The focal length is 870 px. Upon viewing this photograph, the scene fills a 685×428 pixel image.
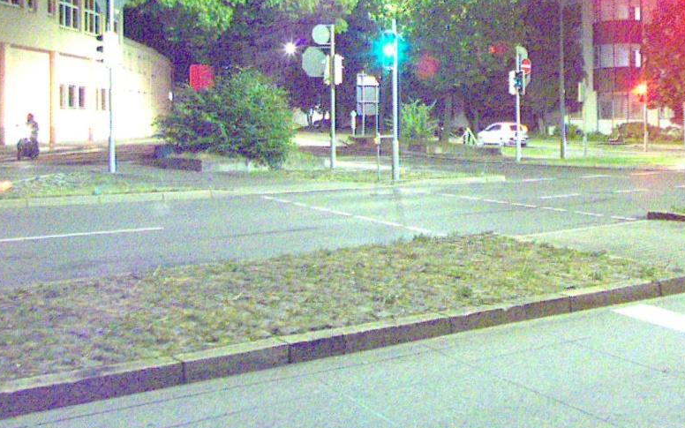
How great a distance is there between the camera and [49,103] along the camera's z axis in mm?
47198

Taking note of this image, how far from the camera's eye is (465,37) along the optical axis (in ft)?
132

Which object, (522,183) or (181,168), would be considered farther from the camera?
(181,168)

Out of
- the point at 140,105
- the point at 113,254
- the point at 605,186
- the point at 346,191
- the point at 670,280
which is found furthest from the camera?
the point at 140,105

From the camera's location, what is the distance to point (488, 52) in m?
40.7

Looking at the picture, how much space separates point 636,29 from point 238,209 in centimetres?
5838

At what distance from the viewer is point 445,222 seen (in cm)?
1206

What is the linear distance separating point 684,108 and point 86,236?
61860mm

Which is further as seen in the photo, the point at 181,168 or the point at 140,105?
the point at 140,105

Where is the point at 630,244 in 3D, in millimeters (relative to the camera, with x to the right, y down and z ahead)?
(3152, 296, 10121)

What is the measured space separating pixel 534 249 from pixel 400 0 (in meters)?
33.4

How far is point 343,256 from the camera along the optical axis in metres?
7.92

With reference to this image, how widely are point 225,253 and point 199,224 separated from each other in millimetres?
2071

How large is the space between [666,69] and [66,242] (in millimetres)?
60132

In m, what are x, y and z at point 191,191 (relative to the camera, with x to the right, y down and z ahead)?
(-2.77, -0.38, 15.66)

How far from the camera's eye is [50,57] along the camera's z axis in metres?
46.9

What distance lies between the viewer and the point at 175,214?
12117mm

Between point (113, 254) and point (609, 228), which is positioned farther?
point (609, 228)

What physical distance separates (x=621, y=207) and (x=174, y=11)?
12.6 metres

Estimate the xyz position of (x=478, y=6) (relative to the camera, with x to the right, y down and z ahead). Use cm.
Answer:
(603, -890, 3884)

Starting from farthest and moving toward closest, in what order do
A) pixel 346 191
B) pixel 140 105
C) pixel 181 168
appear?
pixel 140 105 → pixel 181 168 → pixel 346 191

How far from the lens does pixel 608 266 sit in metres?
7.84

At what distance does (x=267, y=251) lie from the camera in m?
8.04
